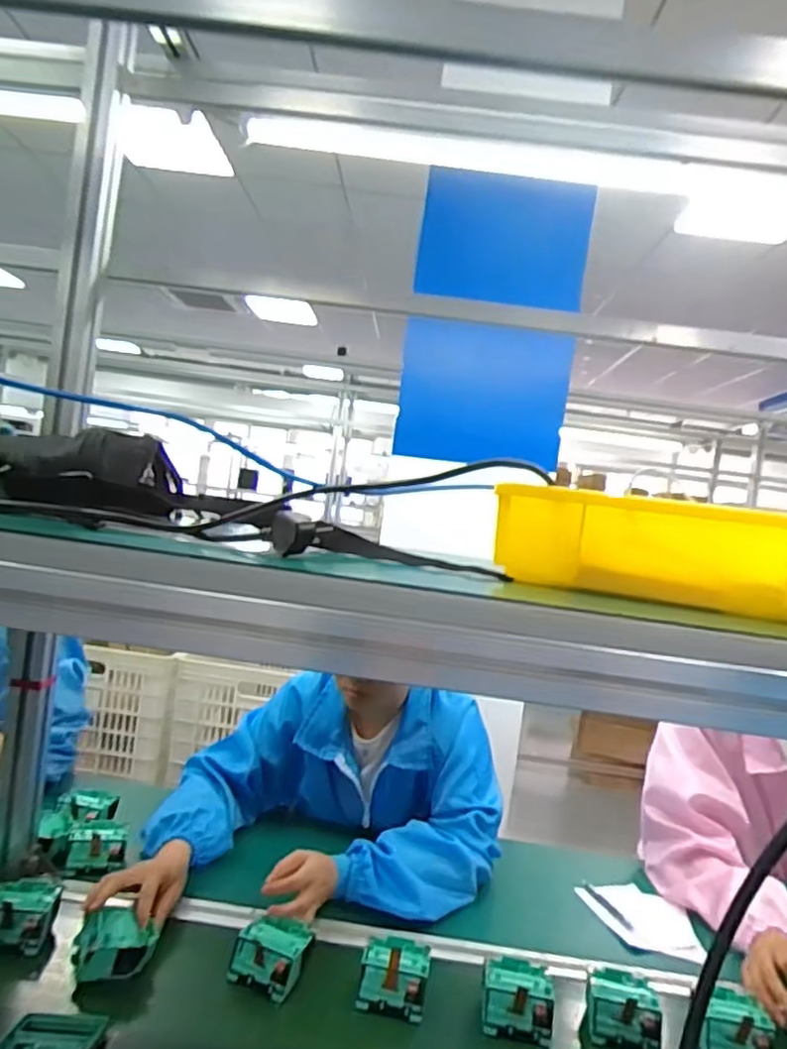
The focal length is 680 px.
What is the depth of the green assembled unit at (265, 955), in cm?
76.8
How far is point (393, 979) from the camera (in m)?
0.740
